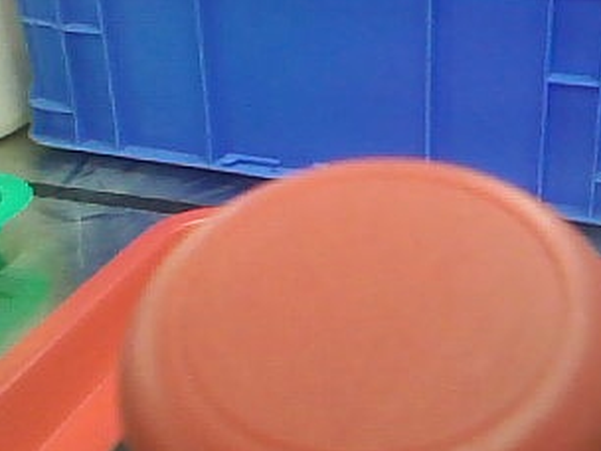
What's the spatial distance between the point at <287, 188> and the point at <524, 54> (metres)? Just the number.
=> 0.428
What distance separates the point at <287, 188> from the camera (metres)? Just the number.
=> 0.089
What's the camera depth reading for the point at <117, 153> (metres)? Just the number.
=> 0.626
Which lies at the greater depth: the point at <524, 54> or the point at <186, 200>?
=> point at <186, 200>
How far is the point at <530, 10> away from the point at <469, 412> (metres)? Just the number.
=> 0.441
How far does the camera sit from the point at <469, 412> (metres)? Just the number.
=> 0.069
